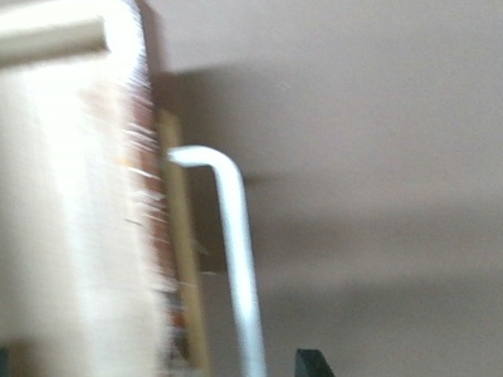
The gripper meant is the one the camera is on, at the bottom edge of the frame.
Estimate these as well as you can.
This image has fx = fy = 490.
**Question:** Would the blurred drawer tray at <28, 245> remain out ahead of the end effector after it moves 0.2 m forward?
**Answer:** nope

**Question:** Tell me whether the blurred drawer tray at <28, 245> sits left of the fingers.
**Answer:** yep

